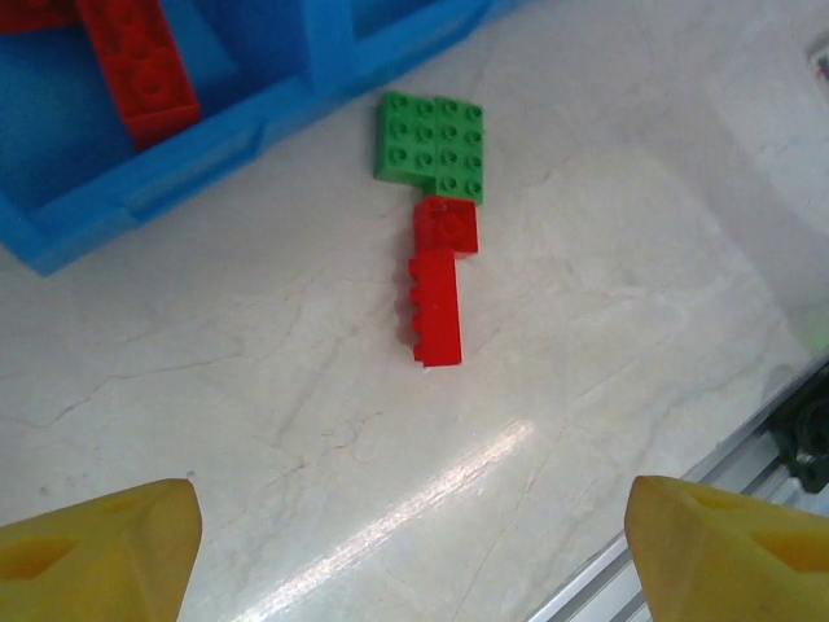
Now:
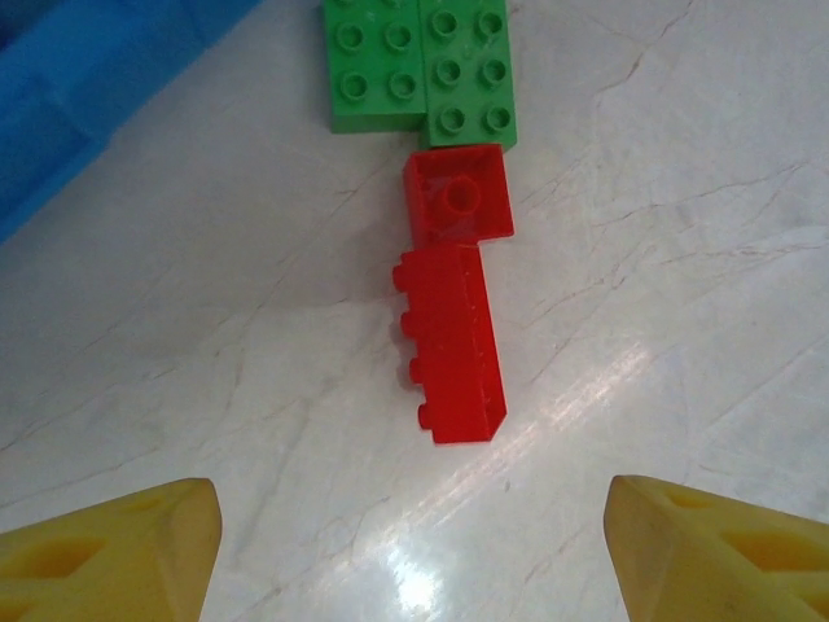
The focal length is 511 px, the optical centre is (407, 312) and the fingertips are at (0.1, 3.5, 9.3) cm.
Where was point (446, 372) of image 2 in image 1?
[437, 323]
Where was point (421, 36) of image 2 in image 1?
[437, 135]
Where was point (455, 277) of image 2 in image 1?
[445, 269]
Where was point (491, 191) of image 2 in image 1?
[467, 227]
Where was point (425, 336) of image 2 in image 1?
[425, 300]
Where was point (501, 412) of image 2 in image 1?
[460, 361]
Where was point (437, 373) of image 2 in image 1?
[431, 324]
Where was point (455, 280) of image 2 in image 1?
[445, 271]
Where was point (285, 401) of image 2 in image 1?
[325, 337]
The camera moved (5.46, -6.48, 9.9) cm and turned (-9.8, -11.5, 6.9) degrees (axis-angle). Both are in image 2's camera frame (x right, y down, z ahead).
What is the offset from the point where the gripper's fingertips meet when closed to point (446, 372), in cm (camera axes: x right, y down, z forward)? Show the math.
Match in image 1: (437, 323)
Lens distortion: small
Corrected for the turn = (437, 323) rotated by (9.8, 11.5, -6.9) degrees = (539, 224)
Shift in y = 224 − 372 = -148 px
Pixels from centre = 224 − 312 = -88 px
Depth = (focal length × move down − pixels from centre × move ahead) ÷ shift = (511 × (-6.48) − (-88) × 9.9) ÷ (-148) = (-3311.28 − (-871.2)) ÷ (-148) = -2440.08 ÷ (-148) = 16.5 cm
Right of the camera = (x − centre x) × depth ÷ focal length = (446 − 407) × 16.5 ÷ 511 = 1.3 cm
Down from the camera = (y − centre y) × depth ÷ focal length = (372 − 312) × 16.5 ÷ 511 = 1.9 cm
Offset = (right, down, depth) − fingertips = (1.3, 1.9, 16.5) − (0.1, 3.5, 9.3) = (1.2, -1.6, 7.2) cm
Is that point where the fingertips would close? no
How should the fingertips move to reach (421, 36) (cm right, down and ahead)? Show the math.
Match in image 1: (437, 135)
Lens distortion: small
Corrected for the turn = (437, 135) rotated by (9.8, 11.5, -6.9) degrees = (519, 13)
Shift in x = 519 − 421 = 98 px
Pixels from centre = 519 − 407 = 112 px
Depth = (focal length × move right − pixels from centre × move ahead) ÷ shift = (511 × 5.46 − 112 × 9.9) ÷ 98 = (2790.06 − 1108.8) ÷ 98 = 1681.26 ÷ 98 = 17.2 cm
Right of the camera = (x − centre x) × depth ÷ focal length = (421 − 407) × 17.2 ÷ 511 = 0.5 cm
Down from the camera = (y − centre y) × depth ÷ focal length = (36 − 312) × 17.2 ÷ 511 = -9.3 cm
Offset = (right, down, depth) − fingertips = (0.5, -9.3, 17.2) − (0.1, 3.5, 9.3) = (0.4, -12.8, 7.9) cm
Is that point where the fingertips would close? no
